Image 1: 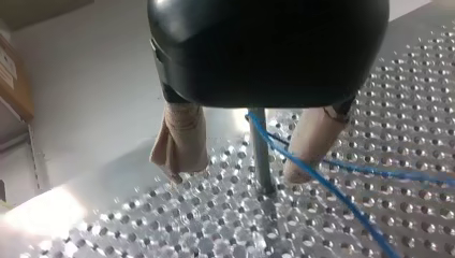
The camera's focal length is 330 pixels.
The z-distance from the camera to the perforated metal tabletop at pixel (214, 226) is 10.5 in.
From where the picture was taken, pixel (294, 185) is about 11.1 in away.
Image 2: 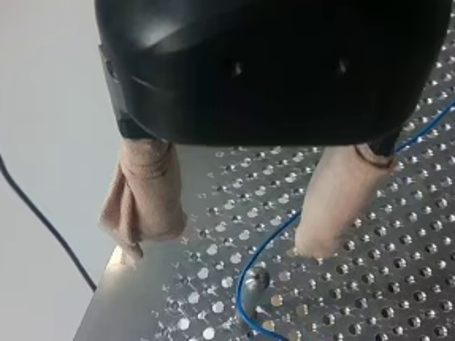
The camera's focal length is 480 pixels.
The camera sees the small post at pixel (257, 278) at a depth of 14.3 in.
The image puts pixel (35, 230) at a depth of 15.0 in.
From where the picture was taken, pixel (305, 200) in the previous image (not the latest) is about 10.7 in away.
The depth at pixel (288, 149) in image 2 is 16.0 in.
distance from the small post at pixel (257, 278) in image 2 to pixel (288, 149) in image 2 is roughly 4.4 in
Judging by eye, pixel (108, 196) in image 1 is 11.8 in from the camera.
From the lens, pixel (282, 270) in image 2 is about 14.4 in away.
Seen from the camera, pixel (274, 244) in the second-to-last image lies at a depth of 9.9 in.
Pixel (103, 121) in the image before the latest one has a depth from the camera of 52.9 in.
